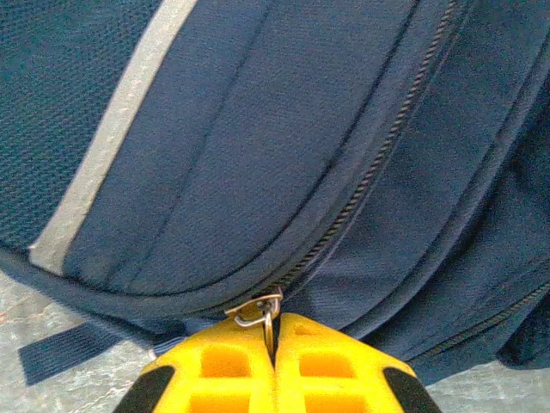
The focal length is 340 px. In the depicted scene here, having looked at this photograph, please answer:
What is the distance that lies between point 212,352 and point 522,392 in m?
0.163

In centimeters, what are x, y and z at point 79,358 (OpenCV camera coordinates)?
(-14.0, 10.9, 23.4)

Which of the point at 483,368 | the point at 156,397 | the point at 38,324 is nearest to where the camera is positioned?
the point at 156,397

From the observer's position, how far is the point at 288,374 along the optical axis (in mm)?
61

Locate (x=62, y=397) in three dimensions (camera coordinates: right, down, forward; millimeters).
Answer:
(-151, 135, 233)

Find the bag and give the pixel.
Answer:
(258, 129)

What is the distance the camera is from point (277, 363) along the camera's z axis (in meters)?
0.065

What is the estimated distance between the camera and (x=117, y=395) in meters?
0.220

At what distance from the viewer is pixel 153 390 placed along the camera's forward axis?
0.186 feet

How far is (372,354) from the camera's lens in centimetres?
6.8

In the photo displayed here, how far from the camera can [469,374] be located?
162mm

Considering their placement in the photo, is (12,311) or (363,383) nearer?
(363,383)

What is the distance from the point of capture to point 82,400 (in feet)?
0.746

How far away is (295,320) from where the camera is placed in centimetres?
8.4

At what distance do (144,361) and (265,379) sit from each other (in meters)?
0.193

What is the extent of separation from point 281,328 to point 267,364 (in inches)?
0.61

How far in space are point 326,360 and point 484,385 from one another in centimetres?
13.6

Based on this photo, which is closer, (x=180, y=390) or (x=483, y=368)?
(x=180, y=390)
